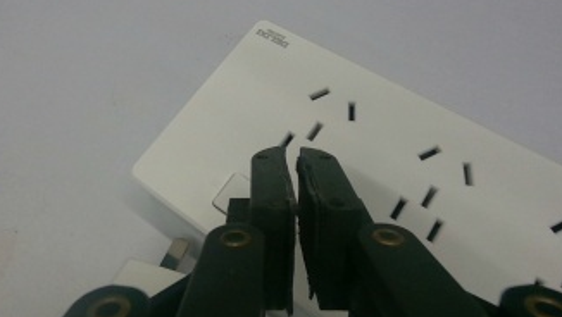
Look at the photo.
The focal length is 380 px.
Question: Determine whether the strip at pixel 411,149 is located at a distance greater than 6 cm from the camera.
Answer: Yes.

Question: What's the depth of the point at 487,204 in this frame? Answer in centimetres. A rough figure will do.
Answer: 12

Question: I'd like the distance from the camera to the point at 402,43. Answer in centimetres. A rough figure will do.
Answer: 18

Question: If you stretched a string from the strip at pixel 411,149 straight to the point at 293,133, how long would it be? Answer in centimetres. A rough figure will do.
Answer: 4

